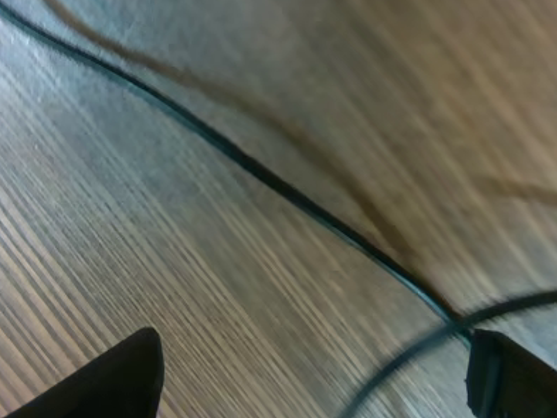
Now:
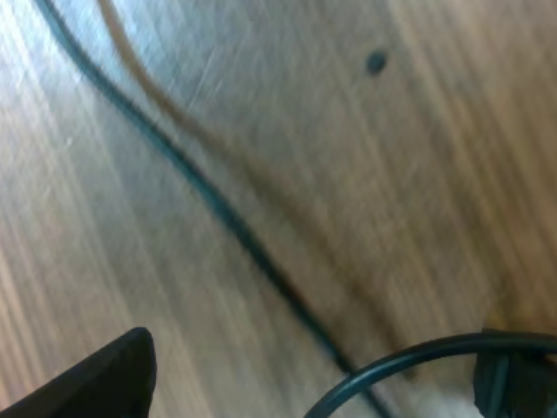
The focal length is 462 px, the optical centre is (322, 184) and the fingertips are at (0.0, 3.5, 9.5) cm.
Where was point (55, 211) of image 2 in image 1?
[47, 162]
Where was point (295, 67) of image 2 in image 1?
out of view
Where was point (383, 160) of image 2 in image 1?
[291, 22]
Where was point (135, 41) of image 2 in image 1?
out of view
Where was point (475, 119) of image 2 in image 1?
out of view
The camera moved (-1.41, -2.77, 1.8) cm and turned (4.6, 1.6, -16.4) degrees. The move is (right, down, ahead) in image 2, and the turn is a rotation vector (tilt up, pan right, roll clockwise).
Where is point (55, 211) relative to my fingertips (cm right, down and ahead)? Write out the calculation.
Match in image 1: (47, 162)
Lens distortion: small
With the camera's turn undone = (47, 162) rotated by (-4.6, -1.6, 16.4) degrees = (44, 119)
Parallax in y = 119 − 211 = -92 px
Pixels from centre = 119 − 184 = -65 px
Depth = (focal length × move down − pixels from centre × move ahead) ÷ parallax = (462 × (-2.77) − (-65) × 1.8) ÷ (-92) = (-1279.74 − (-117)) ÷ (-92) = -1162.74 ÷ (-92) = 12.6 cm
Right of the camera = (x − centre x) × depth ÷ focal length = (55 − 322) × 12.6 ÷ 462 = -7.3 cm
Down from the camera = (y − centre y) × depth ÷ focal length = (211 − 184) × 12.6 ÷ 462 = 0.7 cm
Offset = (right, down, depth) − fingertips = (-7.3, 0.7, 12.6) − (0.0, 3.5, 9.5) = (-7.3, -2.8, 3.1) cm
If I closed now, would that point be between the fingertips? no
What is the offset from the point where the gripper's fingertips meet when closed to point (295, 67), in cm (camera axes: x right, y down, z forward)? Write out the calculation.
Match in image 1: out of view, so can't triangulate
Depth by eye ≈ 10.6 cm
Right of the camera = (x − centre x) × depth ÷ focal length = (295 − 322) × 10.6 ÷ 462 = -0.6 cm
Down from the camera = (y − centre y) × depth ÷ focal length = (67 − 184) × 10.6 ÷ 462 = -2.7 cm
Offset = (right, down, depth) − fingertips = (-0.6, -2.7, 10.6) − (0.0, 3.5, 9.5) = (-0.6, -6.2, 1.1) cm
If I closed now, would that point be between the fingertips? no
